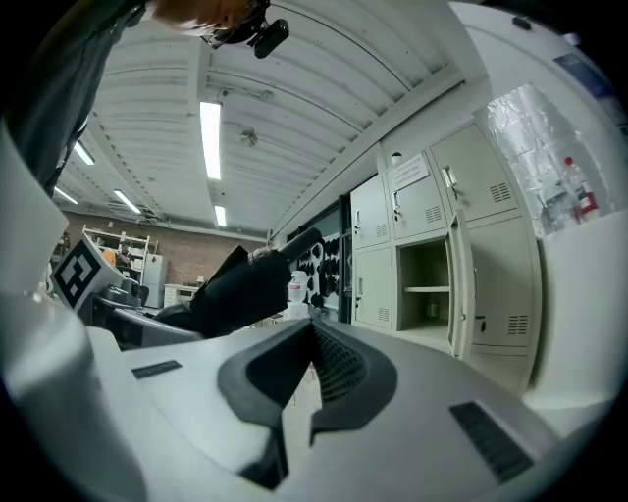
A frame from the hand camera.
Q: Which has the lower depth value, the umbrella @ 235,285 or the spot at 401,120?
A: The umbrella @ 235,285 is nearer the lens.
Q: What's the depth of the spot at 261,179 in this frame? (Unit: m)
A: Approximately 2.40 m.
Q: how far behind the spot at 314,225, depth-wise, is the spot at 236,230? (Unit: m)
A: It's 1.13 m deeper.
